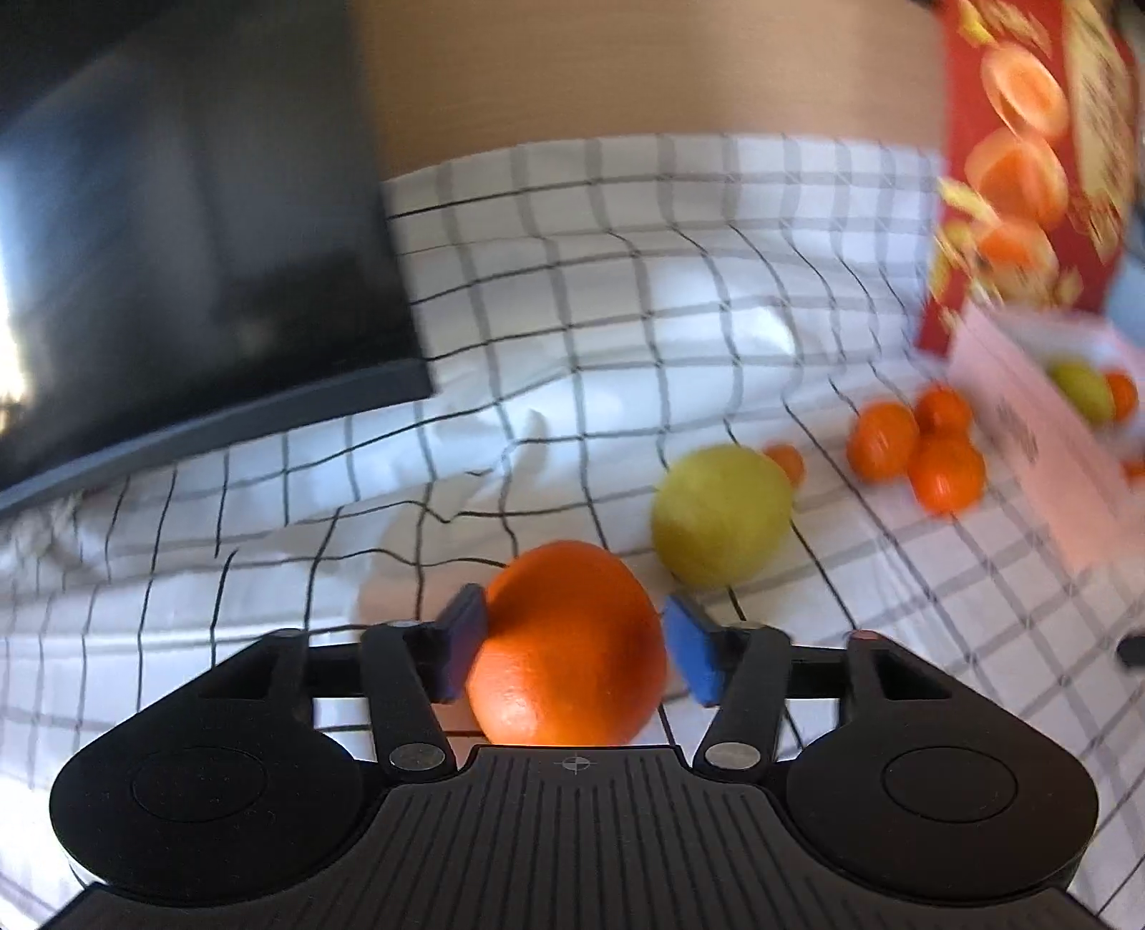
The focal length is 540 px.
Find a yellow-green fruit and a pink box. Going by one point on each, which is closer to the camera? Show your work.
Yellow-green fruit: at (721, 508), depth ≈ 20.8 cm
Pink box: at (1015, 398), depth ≈ 25.6 cm
Depths: 20.8 < 25.6
Closer to the camera: yellow-green fruit
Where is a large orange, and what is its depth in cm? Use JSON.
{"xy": [570, 667], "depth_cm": 13.5}
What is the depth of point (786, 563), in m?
0.24
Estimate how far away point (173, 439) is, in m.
0.20
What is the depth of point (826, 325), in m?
0.33
